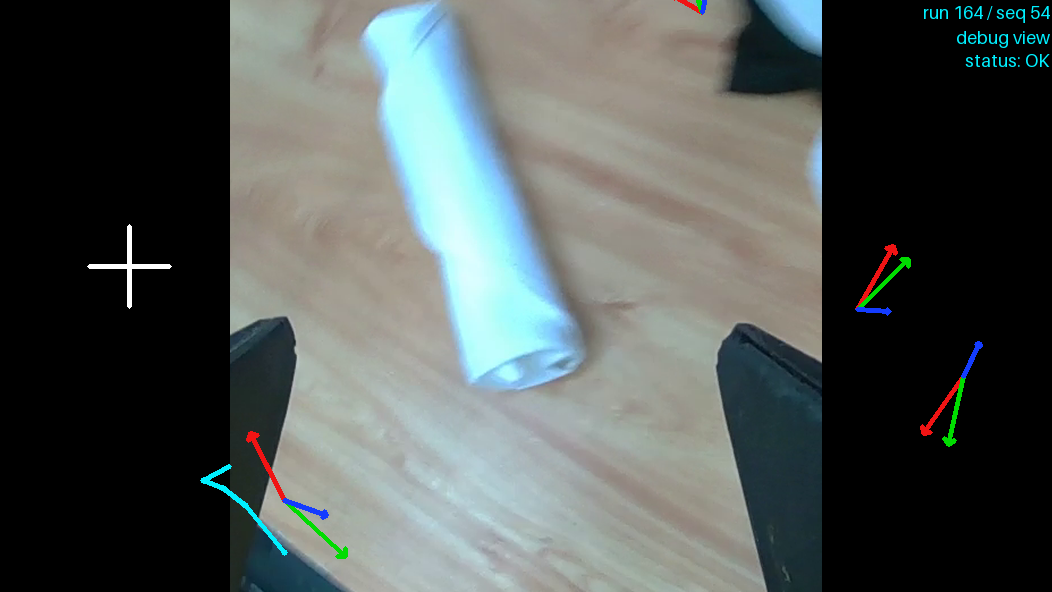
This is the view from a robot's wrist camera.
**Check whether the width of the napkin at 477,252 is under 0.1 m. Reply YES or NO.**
YES

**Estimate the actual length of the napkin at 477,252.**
It measures roughly 0.245 m.

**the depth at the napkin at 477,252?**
I'd estimate 0.399 m.

